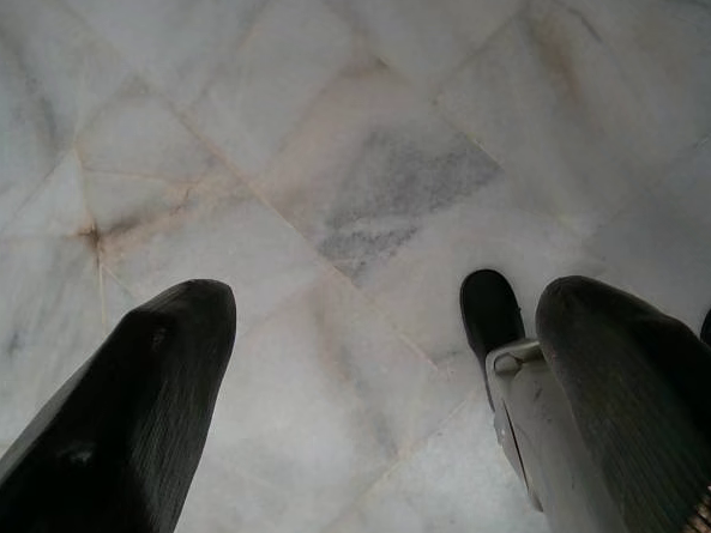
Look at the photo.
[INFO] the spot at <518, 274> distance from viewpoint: 63.4 cm.
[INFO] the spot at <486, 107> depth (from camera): 64.2 cm.
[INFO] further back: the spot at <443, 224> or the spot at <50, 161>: The spot at <50, 161>.
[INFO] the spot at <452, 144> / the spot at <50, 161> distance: 60.8 cm.
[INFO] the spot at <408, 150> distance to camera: 65.7 cm.
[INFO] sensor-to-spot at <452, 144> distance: 64.8 cm.
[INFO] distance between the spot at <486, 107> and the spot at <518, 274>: 22.5 cm.
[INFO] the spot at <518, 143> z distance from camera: 63.5 cm.
